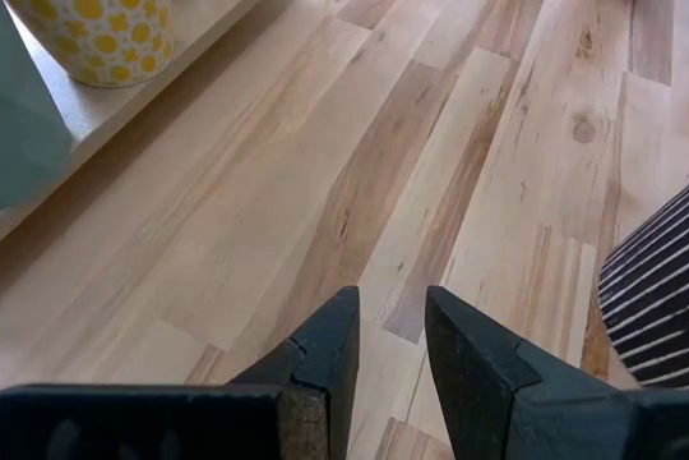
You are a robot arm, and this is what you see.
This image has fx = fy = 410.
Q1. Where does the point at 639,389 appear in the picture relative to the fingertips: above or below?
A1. Below.

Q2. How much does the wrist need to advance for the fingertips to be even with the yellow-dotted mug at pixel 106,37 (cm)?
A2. 13.2 centimetres.

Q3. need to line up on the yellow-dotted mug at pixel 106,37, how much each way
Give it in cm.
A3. Left 14.0 centimetres / up 7.8 centimetres.

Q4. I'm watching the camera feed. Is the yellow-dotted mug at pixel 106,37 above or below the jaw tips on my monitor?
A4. Above.

